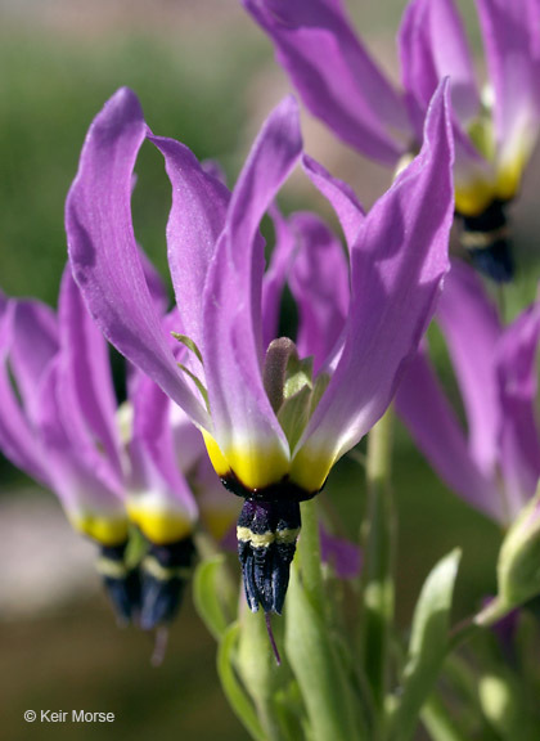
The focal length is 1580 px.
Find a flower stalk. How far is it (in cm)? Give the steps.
Location: (379, 560)
Edge pixels: (377, 704), (390, 408)
Span in the image = √((390 − 377)² + (704 − 408)²) = 296 px
Real span ≈ 1.5 cm
Distance from the camera = focal length × real span / span in the image = 1580 × 1.5 / 296 = 8.0 cm
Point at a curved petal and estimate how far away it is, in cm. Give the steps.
Location: (385, 299)
Edge pixels: (311, 488), (446, 86)
Span in the image = √((446 − 311)² + (488 − 86)²) = 424 px
Real span ≈ 1.7 cm
Distance from the camera = focal length × real span / span in the image = 1580 × 1.7 / 424 = 6.3 cm
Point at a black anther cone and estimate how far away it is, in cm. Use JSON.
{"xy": [269, 553], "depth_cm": 6.6}
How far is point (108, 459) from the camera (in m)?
0.085
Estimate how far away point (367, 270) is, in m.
0.065
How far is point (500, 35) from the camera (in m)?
0.084
